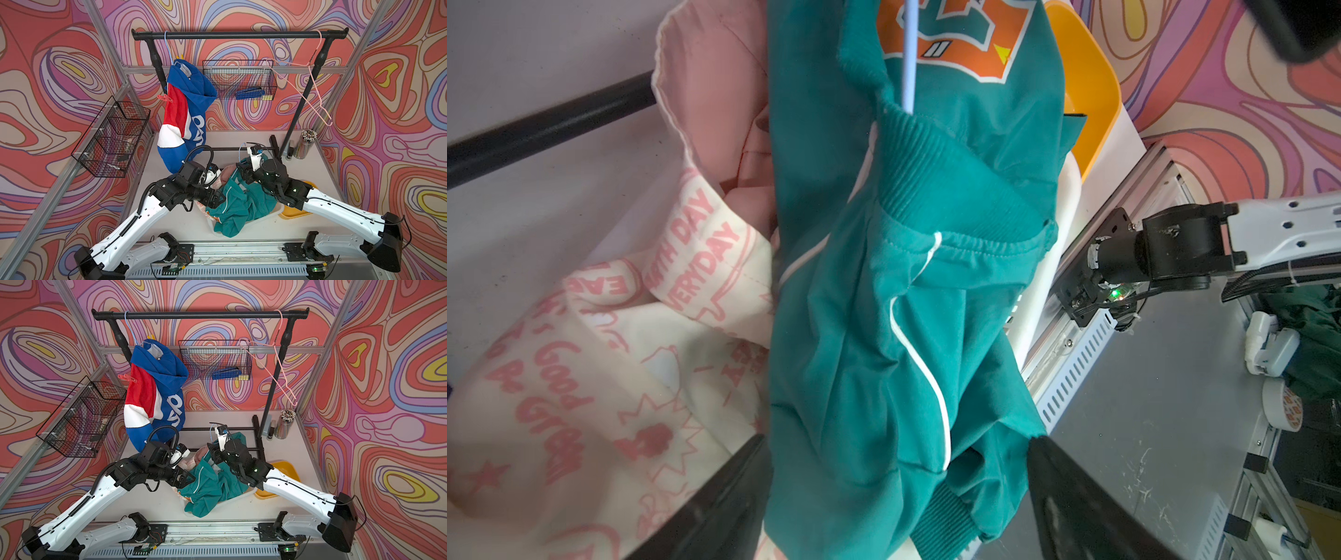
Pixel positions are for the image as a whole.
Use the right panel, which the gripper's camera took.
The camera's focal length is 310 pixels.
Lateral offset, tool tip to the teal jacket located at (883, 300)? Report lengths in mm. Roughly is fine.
Left 4mm.
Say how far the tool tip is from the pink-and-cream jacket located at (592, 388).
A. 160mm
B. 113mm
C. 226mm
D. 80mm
B. 113mm
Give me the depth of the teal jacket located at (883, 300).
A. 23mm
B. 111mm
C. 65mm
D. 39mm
B. 111mm
